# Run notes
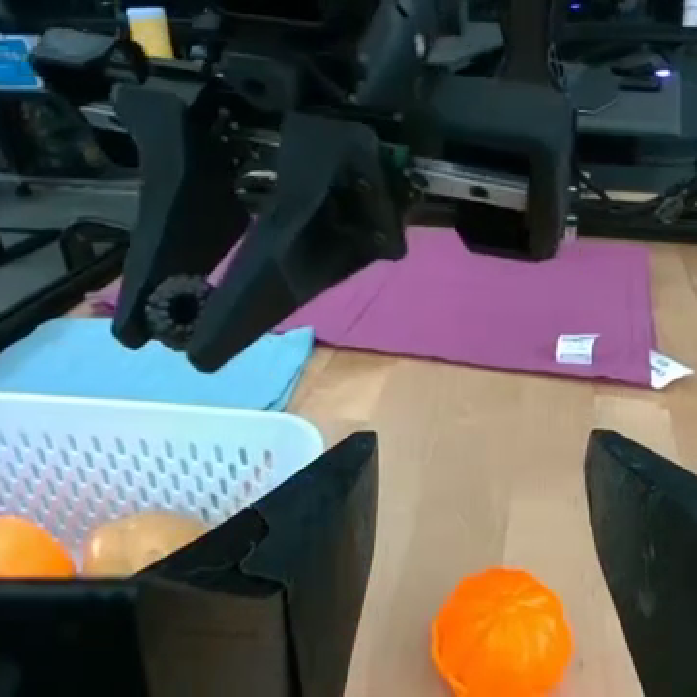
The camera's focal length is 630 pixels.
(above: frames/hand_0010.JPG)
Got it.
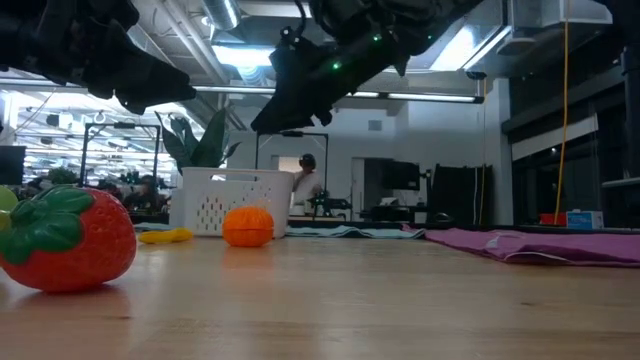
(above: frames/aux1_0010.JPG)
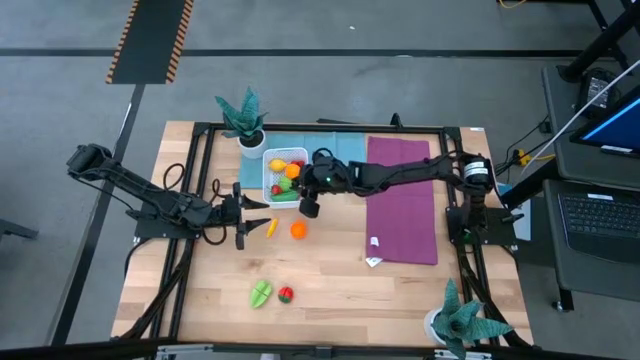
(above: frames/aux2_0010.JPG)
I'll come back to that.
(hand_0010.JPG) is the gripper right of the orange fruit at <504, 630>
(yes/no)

no

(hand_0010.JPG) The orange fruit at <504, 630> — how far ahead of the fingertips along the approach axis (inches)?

roughly 3 inches

